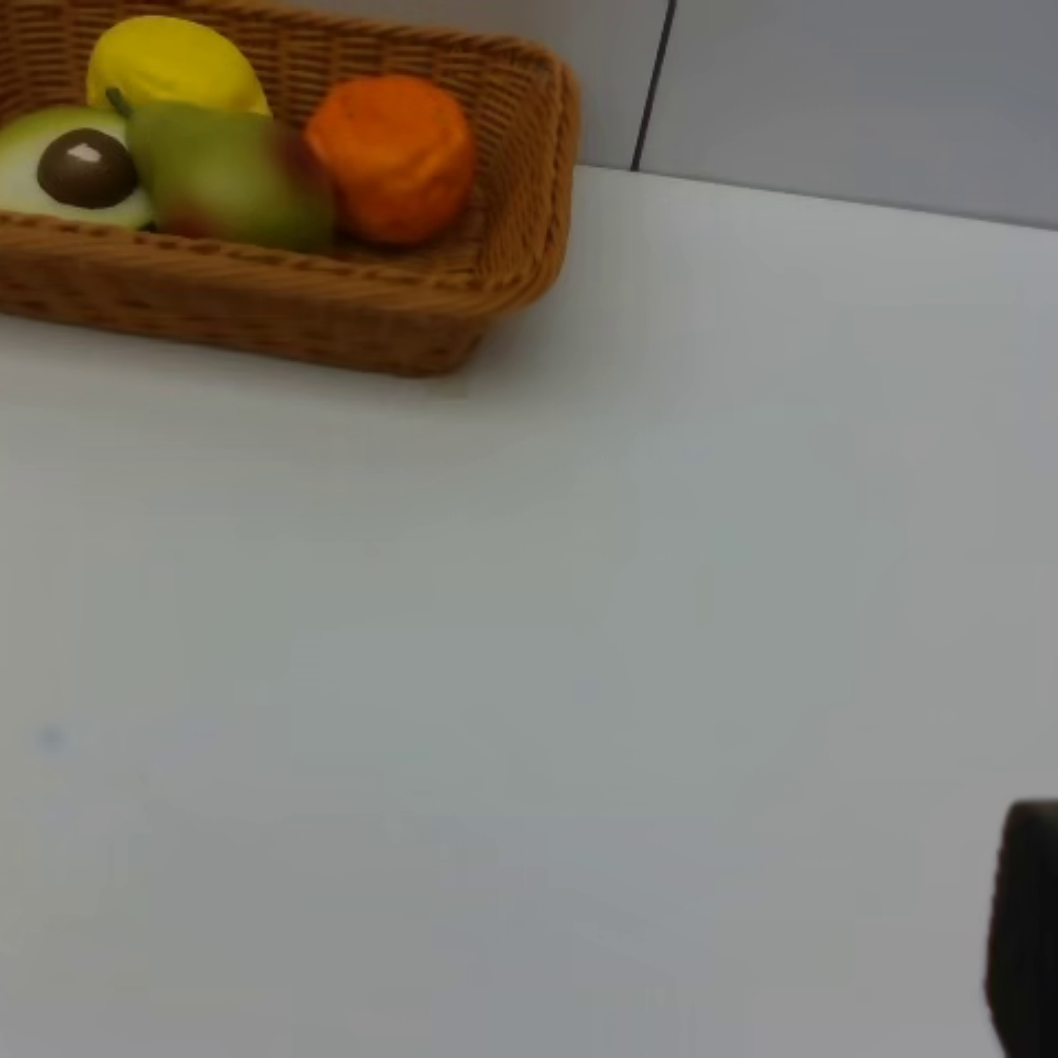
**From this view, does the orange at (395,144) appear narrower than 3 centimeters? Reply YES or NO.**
NO

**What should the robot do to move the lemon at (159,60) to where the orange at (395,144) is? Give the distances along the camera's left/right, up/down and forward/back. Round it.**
right 10 centimeters, down 4 centimeters, back 1 centimeter

